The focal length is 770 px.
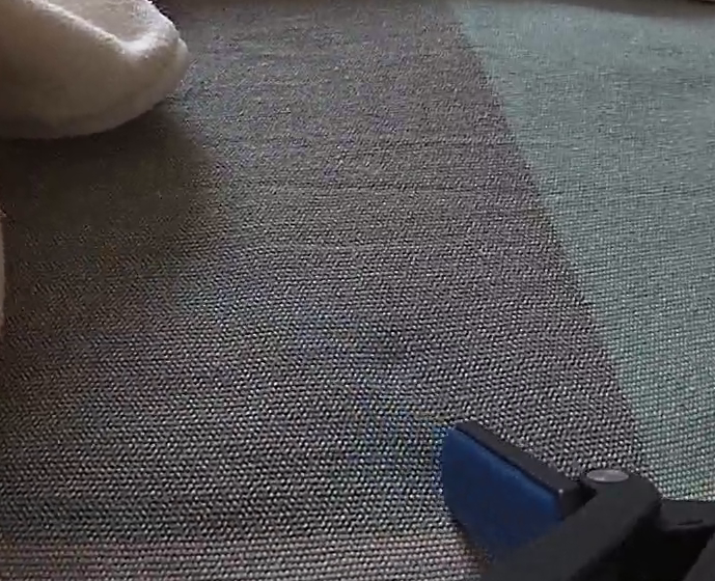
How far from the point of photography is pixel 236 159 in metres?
0.216

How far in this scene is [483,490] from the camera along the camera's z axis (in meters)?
0.123

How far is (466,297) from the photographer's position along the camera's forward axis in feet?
0.604

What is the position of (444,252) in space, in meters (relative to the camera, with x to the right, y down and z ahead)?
(0.022, -0.009, 0.194)

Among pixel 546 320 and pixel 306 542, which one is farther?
pixel 546 320

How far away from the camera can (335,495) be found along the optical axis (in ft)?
0.493

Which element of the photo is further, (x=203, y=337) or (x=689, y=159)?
(x=689, y=159)

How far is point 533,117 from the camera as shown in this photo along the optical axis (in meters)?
0.231

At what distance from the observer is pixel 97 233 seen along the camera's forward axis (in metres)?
0.195

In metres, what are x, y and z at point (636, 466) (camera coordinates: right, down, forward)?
(0.060, 0.037, 0.155)

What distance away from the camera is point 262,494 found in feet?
0.493

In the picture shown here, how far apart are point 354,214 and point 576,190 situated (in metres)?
0.063

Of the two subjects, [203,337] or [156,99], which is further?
[156,99]

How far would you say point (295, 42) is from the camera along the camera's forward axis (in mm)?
257

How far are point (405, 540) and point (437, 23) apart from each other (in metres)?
0.188

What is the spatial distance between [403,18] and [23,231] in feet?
0.506

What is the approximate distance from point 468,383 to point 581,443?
1.12 inches

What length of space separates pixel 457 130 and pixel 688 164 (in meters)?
0.073

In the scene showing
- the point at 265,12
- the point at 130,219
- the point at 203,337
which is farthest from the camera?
the point at 265,12

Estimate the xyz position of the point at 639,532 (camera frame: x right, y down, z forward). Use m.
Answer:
(0.034, 0.028, 0.085)

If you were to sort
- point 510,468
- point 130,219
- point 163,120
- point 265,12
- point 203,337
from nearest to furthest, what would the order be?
point 510,468
point 203,337
point 130,219
point 163,120
point 265,12

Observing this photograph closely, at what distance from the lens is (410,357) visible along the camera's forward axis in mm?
173

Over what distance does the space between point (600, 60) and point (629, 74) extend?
0.038 ft
